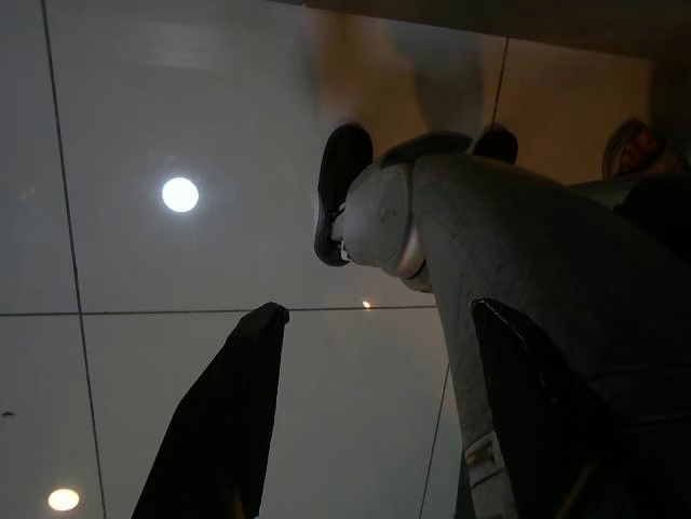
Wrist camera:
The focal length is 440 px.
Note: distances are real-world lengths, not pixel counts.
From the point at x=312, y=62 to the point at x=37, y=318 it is 49.3 centimeters.
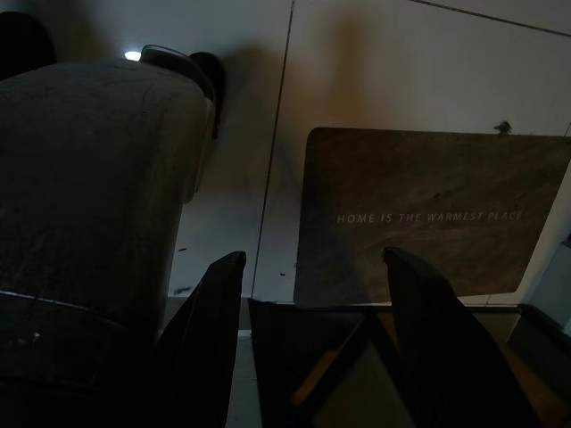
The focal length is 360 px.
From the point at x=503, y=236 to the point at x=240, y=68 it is 61.3 centimeters.
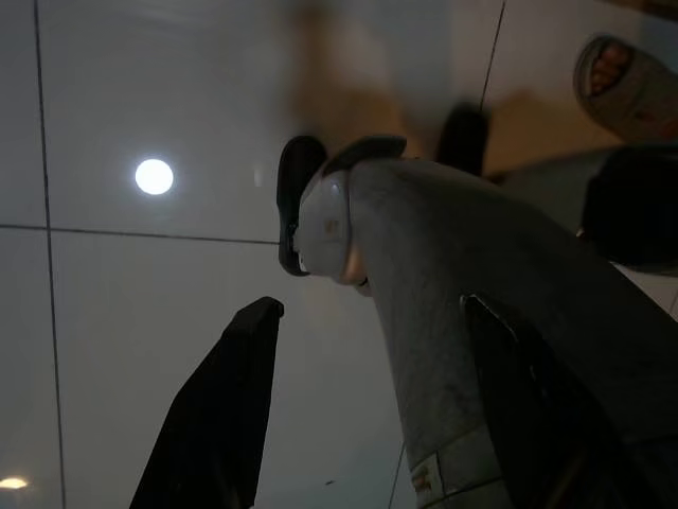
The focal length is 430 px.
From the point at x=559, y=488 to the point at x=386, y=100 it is 56.8 centimeters.
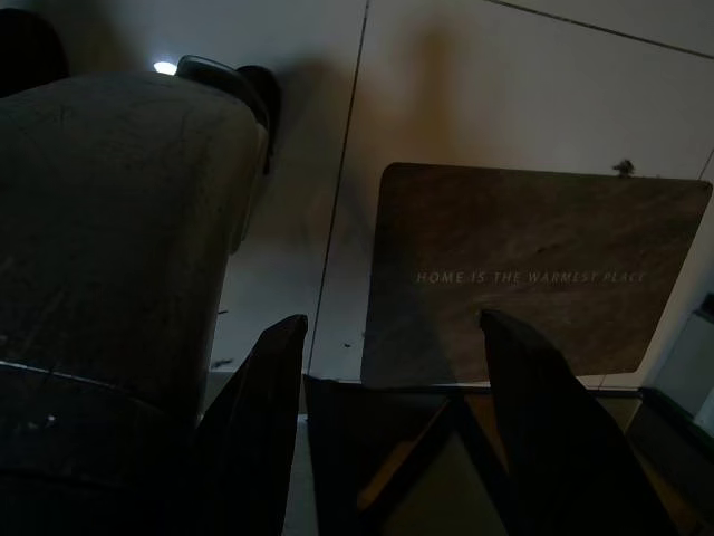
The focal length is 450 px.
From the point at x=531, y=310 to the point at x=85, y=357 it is 73.0 centimeters.
